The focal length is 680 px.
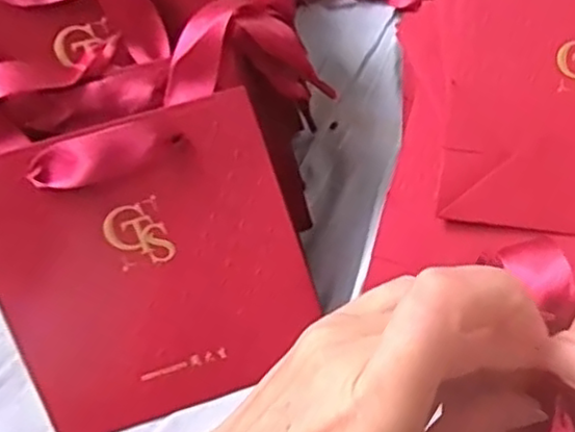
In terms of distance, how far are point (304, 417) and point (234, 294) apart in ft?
0.562

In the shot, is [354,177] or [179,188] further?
[354,177]

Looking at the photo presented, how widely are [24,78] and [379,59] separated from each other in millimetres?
210

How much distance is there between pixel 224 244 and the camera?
0.345 metres

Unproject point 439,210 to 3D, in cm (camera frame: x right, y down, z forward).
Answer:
(7.7, -0.3, 34.1)

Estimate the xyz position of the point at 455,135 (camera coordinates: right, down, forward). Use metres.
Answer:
(0.085, -0.040, 0.341)

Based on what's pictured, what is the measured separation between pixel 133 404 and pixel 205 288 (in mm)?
68

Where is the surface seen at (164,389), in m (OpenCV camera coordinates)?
(-0.059, 0.087, 0.350)

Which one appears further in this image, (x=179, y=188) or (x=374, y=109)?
(x=374, y=109)

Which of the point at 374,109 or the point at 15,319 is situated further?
the point at 374,109

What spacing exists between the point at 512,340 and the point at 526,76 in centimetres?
21.3

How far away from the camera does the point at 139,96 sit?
35.1 cm

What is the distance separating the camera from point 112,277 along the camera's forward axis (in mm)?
348

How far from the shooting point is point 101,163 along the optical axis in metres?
0.336

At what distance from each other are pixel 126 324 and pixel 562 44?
0.263m

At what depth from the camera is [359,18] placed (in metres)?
0.484

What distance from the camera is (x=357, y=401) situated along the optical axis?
168 mm

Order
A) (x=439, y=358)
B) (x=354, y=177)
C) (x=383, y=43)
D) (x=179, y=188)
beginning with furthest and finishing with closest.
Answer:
(x=383, y=43) → (x=354, y=177) → (x=179, y=188) → (x=439, y=358)

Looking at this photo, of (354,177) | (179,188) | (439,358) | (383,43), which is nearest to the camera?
(439,358)

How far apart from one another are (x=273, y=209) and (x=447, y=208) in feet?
0.282

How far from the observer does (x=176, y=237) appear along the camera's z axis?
0.348 metres

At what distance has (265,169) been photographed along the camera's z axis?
0.341 meters

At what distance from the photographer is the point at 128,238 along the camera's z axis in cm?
34.5
